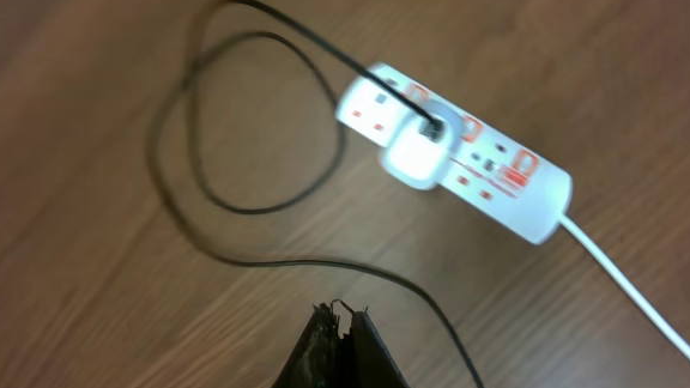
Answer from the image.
### What distance separates the spot at pixel x=151, y=41 from the camera in cm? Leave out the unit.
40.9

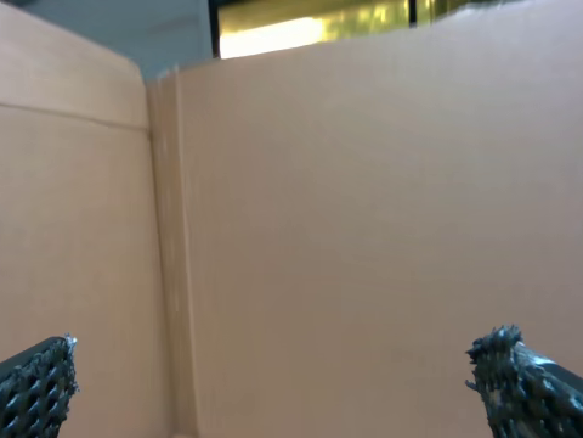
### What distance separates the spot at pixel x=260, y=307 from the camera in cm? Leave out the unit.
74.3

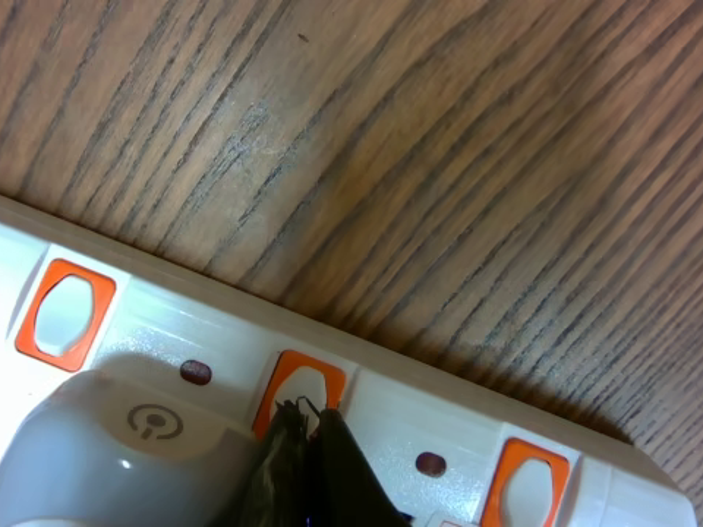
### What distance separates the spot at pixel x=257, y=384 from the camera in cm? Leave out the unit.
10.1

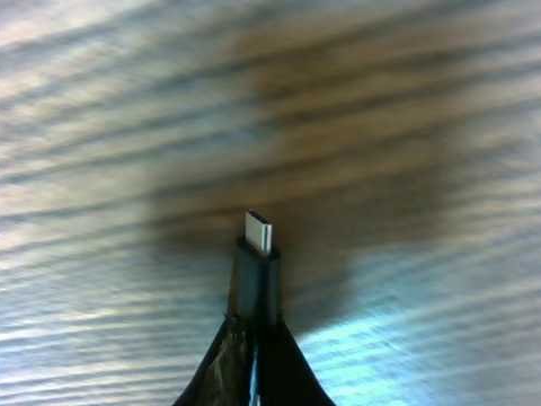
### What distance separates the spot at pixel x=532, y=68 from the camera in cm? Leave out the unit.
6.7

